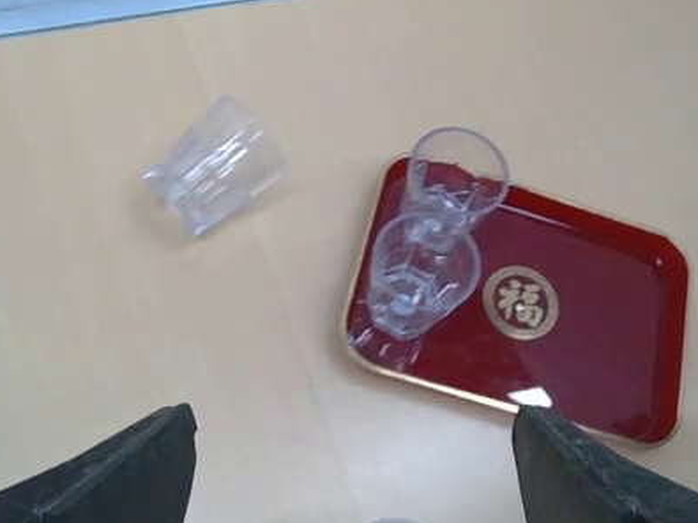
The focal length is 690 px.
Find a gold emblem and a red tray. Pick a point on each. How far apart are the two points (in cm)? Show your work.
Gold emblem: at (520, 299), depth ≈ 49.2 cm
Red tray: at (571, 329), depth ≈ 49.3 cm
Gap across the image ≈ 4.3 cm
Depth gap = 49.3 − 49.2 = 0.1 cm
Straight-line distance = √(gap across the image² + depth gap²) = √(4.3² + 0.1²) = 4.3 cm
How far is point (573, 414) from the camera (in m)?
0.470
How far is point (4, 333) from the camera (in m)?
0.414
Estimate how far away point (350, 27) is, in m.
0.545
